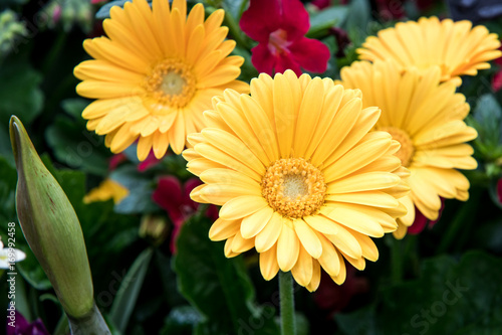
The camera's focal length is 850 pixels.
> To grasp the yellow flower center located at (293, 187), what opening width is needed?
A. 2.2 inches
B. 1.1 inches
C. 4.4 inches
B. 1.1 inches
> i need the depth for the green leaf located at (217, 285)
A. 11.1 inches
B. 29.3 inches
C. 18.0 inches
C. 18.0 inches
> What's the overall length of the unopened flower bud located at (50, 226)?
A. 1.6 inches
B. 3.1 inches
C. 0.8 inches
B. 3.1 inches
